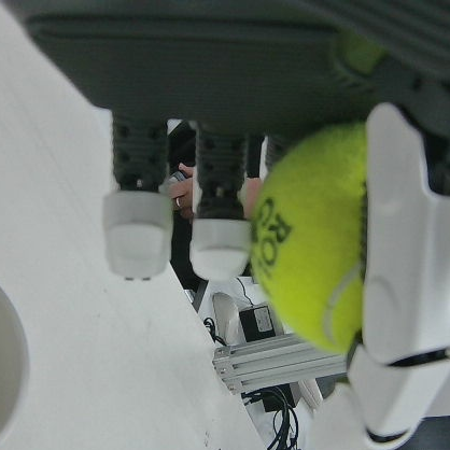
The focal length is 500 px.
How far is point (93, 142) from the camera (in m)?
0.534
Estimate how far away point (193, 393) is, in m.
0.607
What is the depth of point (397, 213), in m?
0.076
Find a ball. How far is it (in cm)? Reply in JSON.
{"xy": [307, 221], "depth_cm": 10.5}
